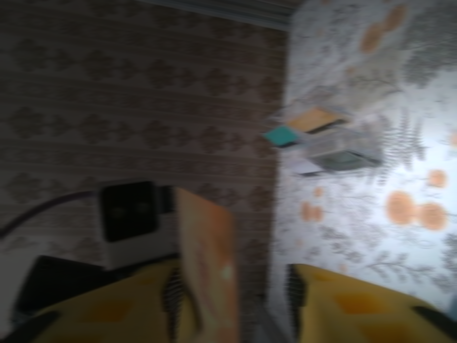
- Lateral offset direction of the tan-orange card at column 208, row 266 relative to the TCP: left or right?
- left
